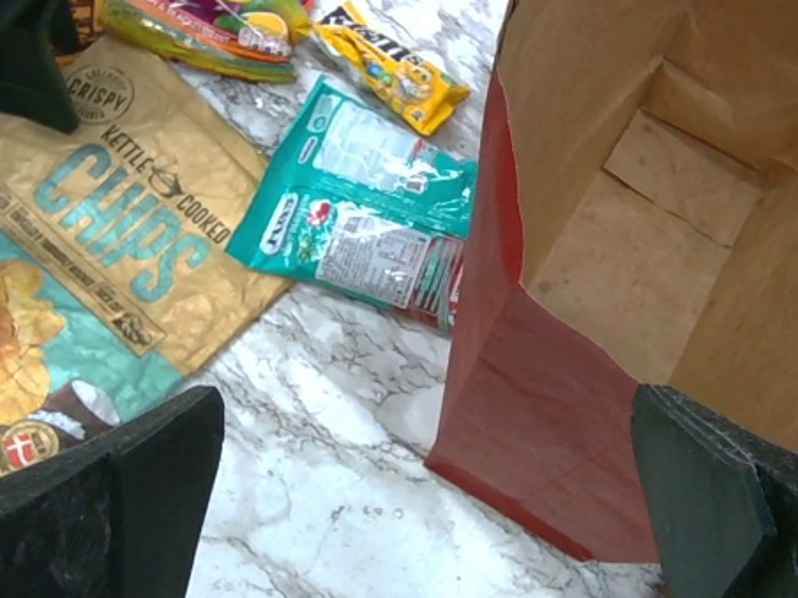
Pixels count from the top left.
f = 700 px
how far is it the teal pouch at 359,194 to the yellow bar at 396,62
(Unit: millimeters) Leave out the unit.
107
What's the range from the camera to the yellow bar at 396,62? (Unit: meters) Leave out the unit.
0.476
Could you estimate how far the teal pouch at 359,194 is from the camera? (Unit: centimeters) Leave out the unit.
43.7
